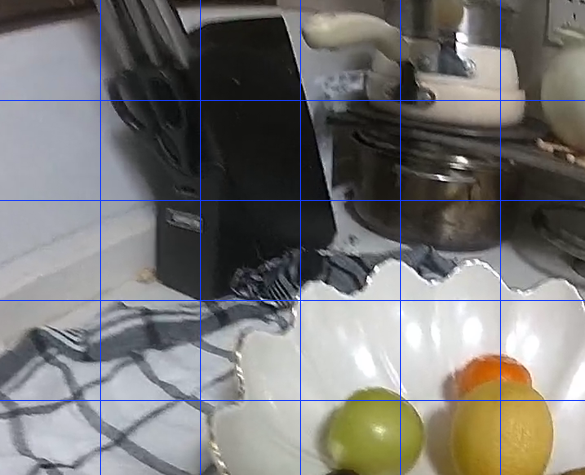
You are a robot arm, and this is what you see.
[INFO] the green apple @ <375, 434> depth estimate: 21.8 centimetres
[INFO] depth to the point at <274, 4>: 61.5 centimetres
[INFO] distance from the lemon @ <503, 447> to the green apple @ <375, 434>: 6.2 centimetres
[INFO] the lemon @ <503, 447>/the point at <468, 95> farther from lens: the point at <468, 95>
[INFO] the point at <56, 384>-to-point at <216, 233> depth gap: 7.5 centimetres
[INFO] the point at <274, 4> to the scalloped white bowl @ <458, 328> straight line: 49.4 centimetres
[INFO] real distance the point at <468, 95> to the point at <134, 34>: 30.7 centimetres
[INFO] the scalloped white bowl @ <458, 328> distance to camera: 31.5 centimetres
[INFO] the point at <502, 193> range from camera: 49.7 centimetres
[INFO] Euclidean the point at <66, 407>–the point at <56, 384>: 2.7 centimetres
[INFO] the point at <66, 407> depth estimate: 29.7 centimetres
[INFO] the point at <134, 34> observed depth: 33.8 centimetres
